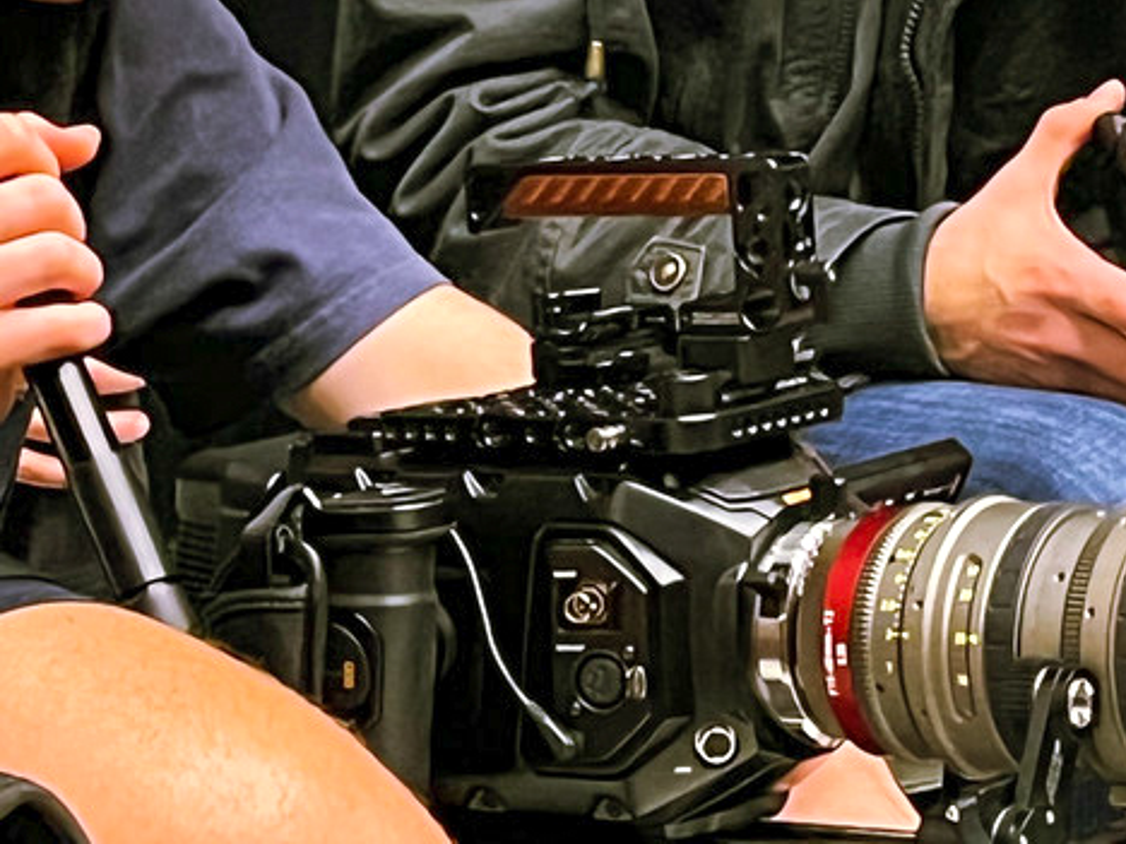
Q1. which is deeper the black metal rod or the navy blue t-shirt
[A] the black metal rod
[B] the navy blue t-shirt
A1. [B]

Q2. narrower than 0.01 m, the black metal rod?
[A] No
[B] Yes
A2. [A]

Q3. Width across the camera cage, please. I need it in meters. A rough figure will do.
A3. 0.1 m

